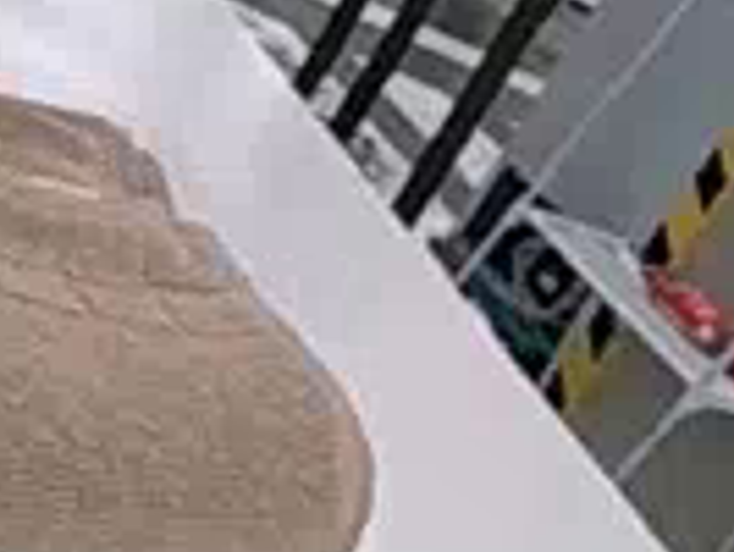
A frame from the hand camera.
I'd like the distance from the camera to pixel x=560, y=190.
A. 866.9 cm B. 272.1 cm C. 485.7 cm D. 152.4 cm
B
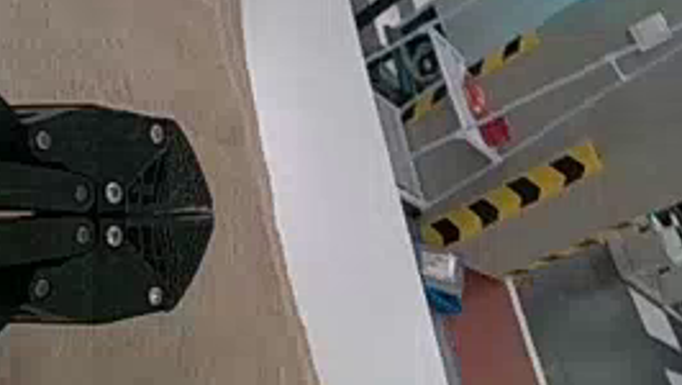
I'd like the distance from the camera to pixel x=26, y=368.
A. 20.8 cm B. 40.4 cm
A
